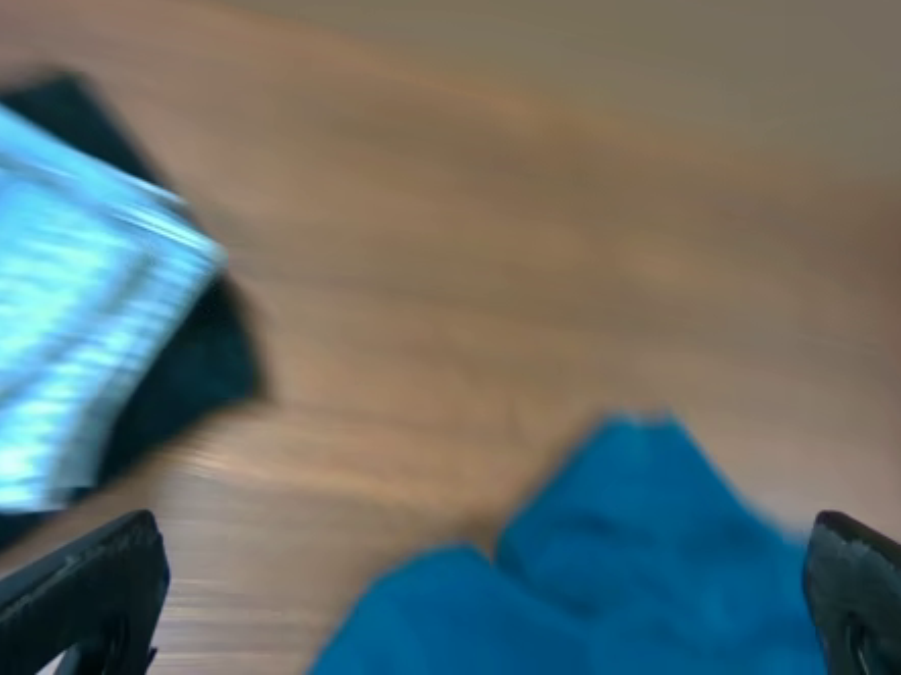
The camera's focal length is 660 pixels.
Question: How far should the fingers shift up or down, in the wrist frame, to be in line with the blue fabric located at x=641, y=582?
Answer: About 274mm down.

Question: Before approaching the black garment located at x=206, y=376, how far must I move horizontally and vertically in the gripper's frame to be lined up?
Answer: The sideways and vertical offset from the gripper's axis to the black garment located at x=206, y=376 is 161mm to the left and 127mm down.

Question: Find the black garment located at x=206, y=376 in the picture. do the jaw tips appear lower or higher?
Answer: The jaw tips are lower in the picture.

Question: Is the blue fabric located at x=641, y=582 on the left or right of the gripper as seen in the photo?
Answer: Going by the photo, right.

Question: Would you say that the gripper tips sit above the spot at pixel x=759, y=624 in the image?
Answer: Yep.

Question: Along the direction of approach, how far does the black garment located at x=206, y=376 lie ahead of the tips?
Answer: Still 250mm.

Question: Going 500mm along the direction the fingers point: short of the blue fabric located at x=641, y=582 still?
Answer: Nope

